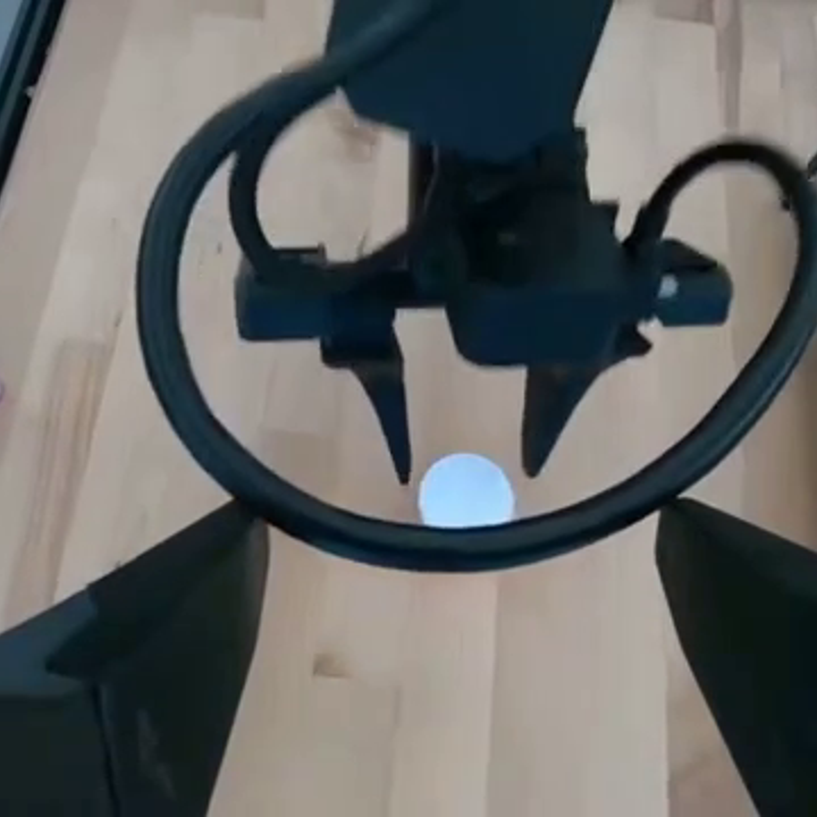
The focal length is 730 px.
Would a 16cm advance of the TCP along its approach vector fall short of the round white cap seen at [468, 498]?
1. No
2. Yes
2
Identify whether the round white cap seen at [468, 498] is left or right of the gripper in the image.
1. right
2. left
1
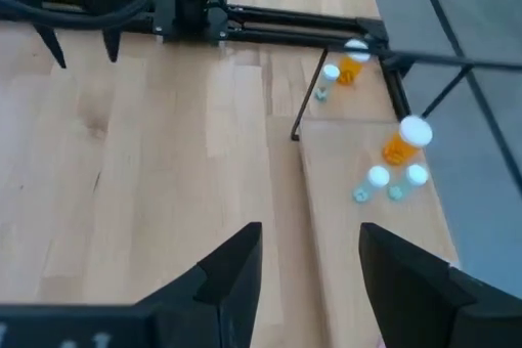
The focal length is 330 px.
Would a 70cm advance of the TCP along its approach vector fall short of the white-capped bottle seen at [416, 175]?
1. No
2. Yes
1
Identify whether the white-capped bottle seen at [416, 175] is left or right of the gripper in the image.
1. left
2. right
2
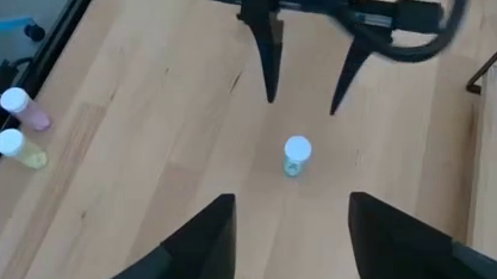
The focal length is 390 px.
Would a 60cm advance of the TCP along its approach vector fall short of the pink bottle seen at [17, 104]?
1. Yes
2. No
2
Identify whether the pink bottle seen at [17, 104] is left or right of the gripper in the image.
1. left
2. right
1
